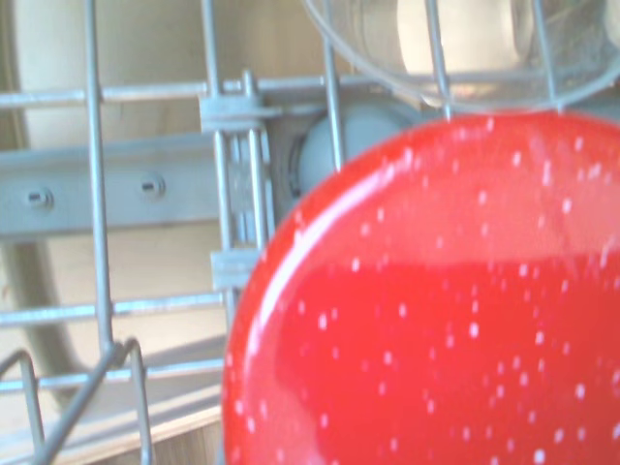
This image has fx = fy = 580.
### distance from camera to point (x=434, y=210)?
3.1 inches

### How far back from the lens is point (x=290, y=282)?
3.1 inches

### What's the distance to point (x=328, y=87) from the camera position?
6.3 inches

